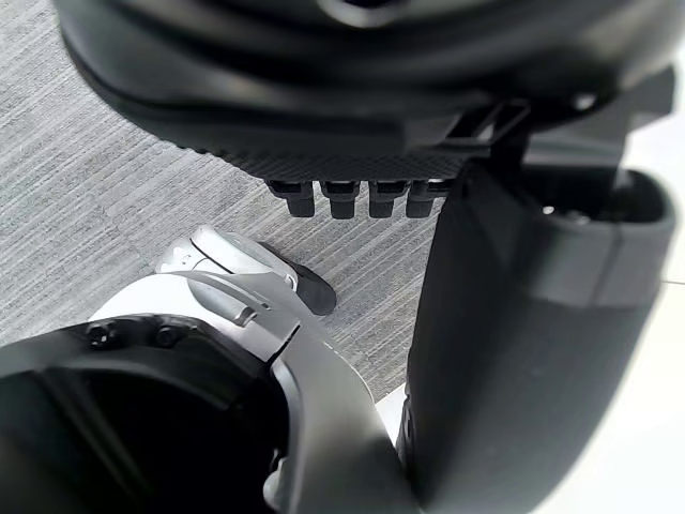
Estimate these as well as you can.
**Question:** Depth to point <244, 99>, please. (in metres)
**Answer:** Somewhere near 0.046 metres.

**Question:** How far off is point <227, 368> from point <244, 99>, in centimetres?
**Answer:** It's about 6.2 centimetres.

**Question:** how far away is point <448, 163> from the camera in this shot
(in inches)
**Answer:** 2.5 inches, roughly.

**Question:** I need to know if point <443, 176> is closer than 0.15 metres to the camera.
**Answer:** yes

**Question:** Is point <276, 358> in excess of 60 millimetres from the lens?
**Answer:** yes

